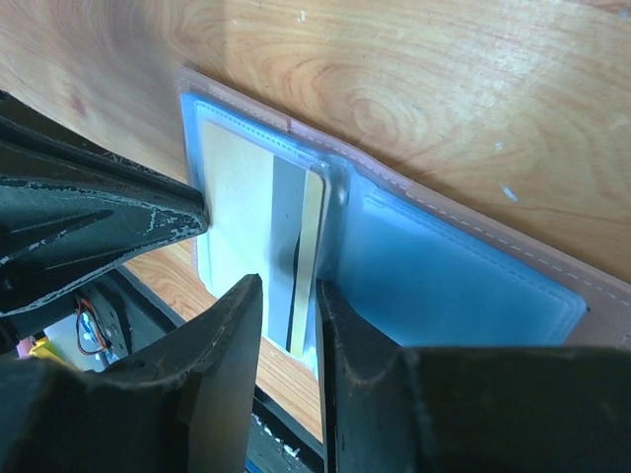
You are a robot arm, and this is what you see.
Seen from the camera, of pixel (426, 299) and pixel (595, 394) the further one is pixel (426, 299).
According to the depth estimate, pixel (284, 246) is 6 inches from the camera.
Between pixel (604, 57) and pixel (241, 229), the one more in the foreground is pixel (604, 57).
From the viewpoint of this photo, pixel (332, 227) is 5 inches away.
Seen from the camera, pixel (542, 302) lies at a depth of 4 inches.
